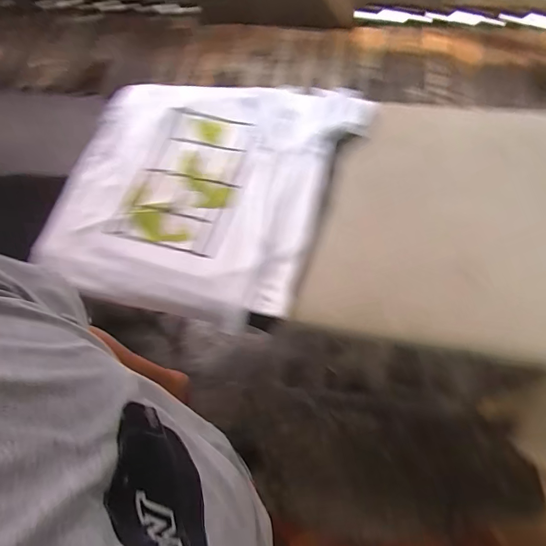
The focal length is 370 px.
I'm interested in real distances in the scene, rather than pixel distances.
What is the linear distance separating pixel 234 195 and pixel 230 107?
10.45 inches

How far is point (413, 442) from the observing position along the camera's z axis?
1.308 metres

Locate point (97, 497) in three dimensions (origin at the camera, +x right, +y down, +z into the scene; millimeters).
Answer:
(-102, 130, 216)

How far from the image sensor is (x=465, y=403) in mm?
1326

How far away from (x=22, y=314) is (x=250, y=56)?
8.834 ft

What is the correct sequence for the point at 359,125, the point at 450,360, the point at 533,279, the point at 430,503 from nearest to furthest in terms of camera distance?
the point at 533,279
the point at 359,125
the point at 430,503
the point at 450,360

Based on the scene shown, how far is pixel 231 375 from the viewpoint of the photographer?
4.704 ft

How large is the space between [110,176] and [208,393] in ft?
2.811

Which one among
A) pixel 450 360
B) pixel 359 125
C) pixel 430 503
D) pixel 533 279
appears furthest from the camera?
pixel 450 360

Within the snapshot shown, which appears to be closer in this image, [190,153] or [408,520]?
[190,153]

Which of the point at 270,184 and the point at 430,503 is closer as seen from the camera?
the point at 270,184

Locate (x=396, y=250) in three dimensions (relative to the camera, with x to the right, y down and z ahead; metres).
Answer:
(0.243, -0.045, 0.734)

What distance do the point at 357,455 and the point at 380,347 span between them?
39.6 centimetres

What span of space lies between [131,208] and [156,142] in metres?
0.204

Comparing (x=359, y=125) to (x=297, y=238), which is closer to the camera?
(x=297, y=238)

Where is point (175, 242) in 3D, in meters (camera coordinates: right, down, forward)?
(-0.206, -0.065, 0.789)

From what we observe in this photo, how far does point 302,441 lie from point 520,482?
678 mm

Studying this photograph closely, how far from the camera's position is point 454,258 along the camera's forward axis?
746 mm

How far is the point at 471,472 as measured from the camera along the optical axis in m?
1.215

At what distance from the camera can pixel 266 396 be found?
4.557ft

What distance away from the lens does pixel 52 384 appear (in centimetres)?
23.3

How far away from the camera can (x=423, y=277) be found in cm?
72.9

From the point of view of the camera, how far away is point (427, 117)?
0.891m
